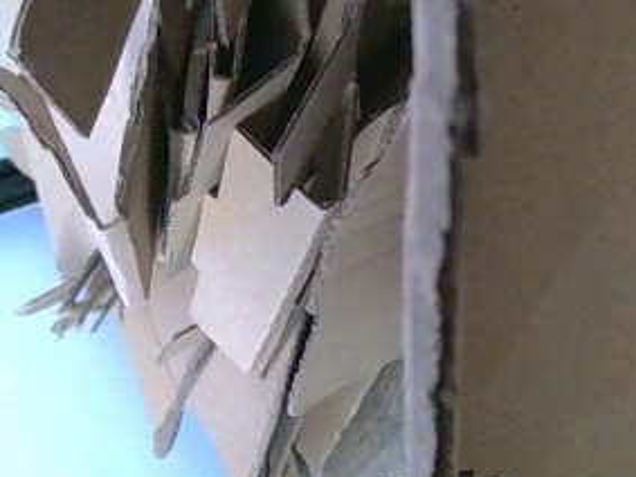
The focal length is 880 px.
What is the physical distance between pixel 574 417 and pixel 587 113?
0.056 meters

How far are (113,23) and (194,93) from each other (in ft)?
0.114

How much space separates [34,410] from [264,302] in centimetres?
40.4

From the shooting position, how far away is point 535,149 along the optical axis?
0.122 metres

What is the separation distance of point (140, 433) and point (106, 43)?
18.86 inches

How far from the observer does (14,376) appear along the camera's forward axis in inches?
24.55

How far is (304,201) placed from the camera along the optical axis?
0.645ft

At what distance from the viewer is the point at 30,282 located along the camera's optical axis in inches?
26.24

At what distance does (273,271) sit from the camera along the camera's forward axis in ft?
0.776

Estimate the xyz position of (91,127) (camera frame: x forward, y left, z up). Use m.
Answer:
(0.178, 0.043, 0.022)

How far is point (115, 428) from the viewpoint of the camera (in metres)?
0.614

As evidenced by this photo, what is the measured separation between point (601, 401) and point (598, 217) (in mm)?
37

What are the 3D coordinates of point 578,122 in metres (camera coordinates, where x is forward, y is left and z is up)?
(0.121, -0.037, 0.016)

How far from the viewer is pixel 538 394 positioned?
145 mm

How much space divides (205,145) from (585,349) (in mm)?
99

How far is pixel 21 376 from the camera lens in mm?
624

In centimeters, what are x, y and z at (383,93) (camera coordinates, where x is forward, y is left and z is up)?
(20.6, -1.6, 3.4)

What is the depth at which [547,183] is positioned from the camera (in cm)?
12.5
